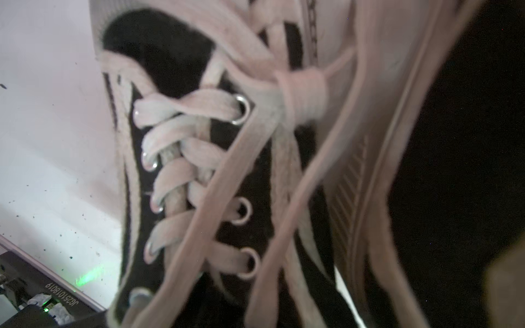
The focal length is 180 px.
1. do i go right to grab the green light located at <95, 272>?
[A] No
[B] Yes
A
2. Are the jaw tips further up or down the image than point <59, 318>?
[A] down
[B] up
B
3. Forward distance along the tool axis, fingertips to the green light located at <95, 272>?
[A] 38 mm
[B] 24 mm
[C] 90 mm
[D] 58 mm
D
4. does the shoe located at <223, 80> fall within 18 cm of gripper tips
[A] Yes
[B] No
A
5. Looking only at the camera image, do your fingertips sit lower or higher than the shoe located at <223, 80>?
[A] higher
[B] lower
B
